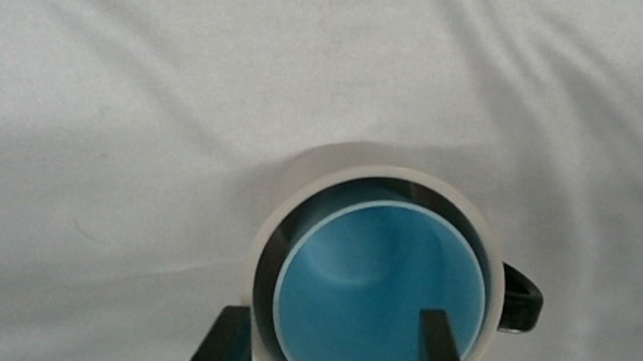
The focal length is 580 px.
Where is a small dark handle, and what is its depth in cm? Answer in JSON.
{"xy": [521, 300], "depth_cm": 26.9}
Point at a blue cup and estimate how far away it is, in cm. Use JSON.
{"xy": [373, 299], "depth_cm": 26.4}
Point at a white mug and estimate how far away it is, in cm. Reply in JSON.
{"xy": [369, 184], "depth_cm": 21.1}
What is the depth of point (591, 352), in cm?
31.5
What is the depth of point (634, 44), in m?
0.295
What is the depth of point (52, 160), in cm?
26.4
